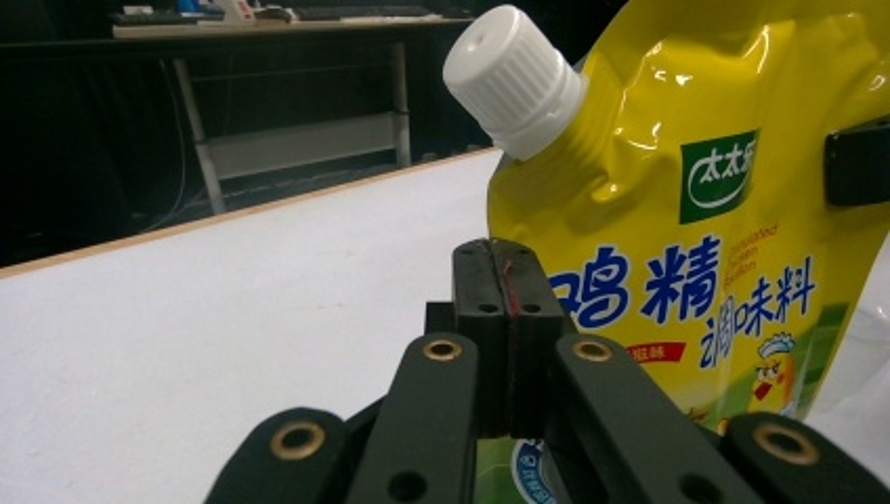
**Question:** Depth reading at the cap?
**Answer:** approx. 4 inches

